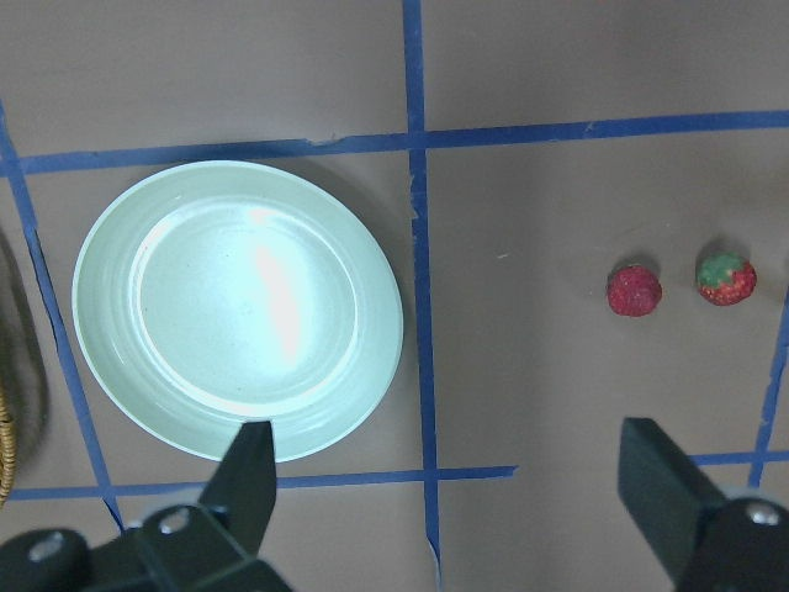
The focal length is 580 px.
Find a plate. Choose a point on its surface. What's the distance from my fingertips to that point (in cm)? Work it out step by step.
Where the fingertips would meet: pixel (445, 434), depth ≈ 15.9 cm
Plate: pixel (237, 299), depth ≈ 36.1 cm
Ahead = object depth − fingertip depth = 36.1 − 15.9 = 20.2 cm
Right of the fingertips ≈ -11.6 cm
Down from the fingertips ≈ -3.6 cm
Distance = √(ahead² + right² + down²) = √(20.2² + (-11.6)² + (-3.6)²) = 23.6 cm
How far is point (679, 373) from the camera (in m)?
0.389
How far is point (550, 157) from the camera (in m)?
0.336
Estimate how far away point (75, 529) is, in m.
0.434
